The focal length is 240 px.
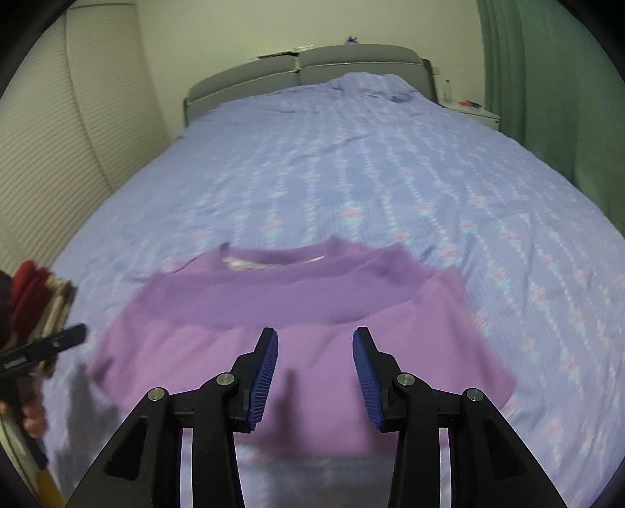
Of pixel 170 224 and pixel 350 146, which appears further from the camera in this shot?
pixel 350 146

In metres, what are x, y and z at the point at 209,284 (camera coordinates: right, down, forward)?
(-0.116, 0.017, 0.245)

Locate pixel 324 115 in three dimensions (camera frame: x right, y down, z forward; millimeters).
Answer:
(31, -539, 724)

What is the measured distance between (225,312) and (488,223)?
324 millimetres

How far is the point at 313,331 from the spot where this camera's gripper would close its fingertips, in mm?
57

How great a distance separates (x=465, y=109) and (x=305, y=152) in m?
1.76

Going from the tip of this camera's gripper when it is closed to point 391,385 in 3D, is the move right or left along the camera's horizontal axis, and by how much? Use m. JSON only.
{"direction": "right", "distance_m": 0.025}

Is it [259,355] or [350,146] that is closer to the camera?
[259,355]

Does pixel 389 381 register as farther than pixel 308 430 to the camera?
No

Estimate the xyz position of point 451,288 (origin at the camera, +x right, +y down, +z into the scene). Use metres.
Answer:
(0.122, 0.018, 0.192)

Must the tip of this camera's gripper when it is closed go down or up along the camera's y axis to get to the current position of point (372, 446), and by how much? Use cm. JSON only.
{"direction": "down", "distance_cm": 7.3}

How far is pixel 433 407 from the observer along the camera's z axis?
6.0 cm

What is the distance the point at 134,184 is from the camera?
0.70 meters

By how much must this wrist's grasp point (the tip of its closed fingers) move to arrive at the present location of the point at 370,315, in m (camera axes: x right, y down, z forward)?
(0.044, 0.001, 0.063)

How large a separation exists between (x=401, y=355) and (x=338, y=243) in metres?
0.14

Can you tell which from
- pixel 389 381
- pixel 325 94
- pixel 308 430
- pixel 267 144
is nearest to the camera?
pixel 389 381

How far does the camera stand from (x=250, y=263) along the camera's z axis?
0.25 m

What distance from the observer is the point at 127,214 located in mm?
476

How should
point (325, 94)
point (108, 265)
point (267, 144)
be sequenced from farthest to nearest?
point (325, 94) → point (267, 144) → point (108, 265)

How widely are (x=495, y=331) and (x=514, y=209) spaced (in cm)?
21.3

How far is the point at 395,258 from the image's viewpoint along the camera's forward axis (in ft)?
0.76

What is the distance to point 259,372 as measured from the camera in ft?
0.27

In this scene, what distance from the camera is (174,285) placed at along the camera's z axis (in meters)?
0.25

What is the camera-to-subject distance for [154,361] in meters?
0.18

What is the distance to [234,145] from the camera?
24.76 inches

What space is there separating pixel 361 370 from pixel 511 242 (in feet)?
0.86

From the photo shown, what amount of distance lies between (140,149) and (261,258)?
81.02 inches
